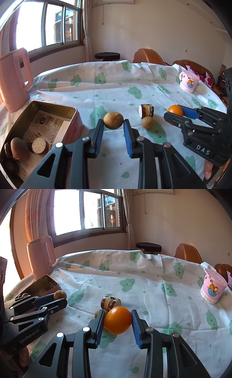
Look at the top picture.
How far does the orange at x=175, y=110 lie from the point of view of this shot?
130 millimetres.

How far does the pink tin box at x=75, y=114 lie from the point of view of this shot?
137 millimetres.

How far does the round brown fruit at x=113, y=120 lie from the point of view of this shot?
109 millimetres.

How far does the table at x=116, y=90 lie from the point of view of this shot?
284 millimetres.

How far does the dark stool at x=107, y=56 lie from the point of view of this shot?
1756 millimetres.

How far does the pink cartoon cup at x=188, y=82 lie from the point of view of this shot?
283 millimetres.

